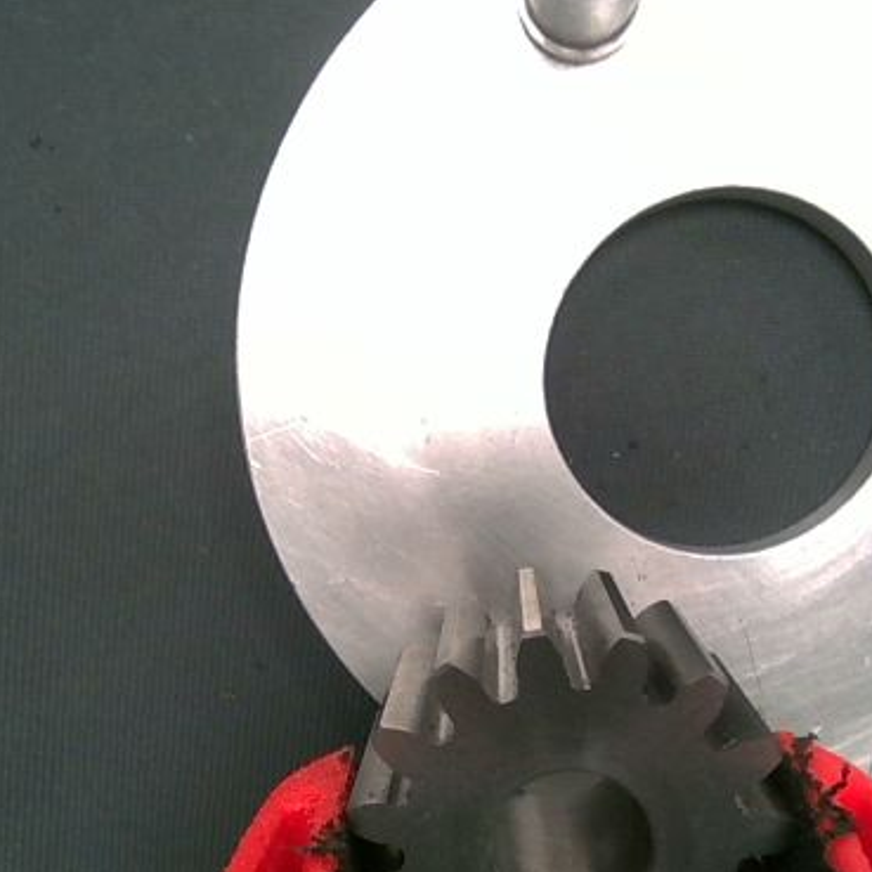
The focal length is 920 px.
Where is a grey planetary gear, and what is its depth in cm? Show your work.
Position in the image: (563, 773)
Endpoints: (364, 758), (774, 850)
Apparent size = sqrt((774 - 364)^2 + (850 - 758)^2) = 420 px
Actual size ≈ 4.0 cm
Depth = focal length * actual size / apparent size = 920 * 4.0 / 420 = 8.8 cm
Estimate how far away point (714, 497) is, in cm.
13.5
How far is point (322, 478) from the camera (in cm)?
12.8
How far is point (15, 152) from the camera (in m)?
0.13
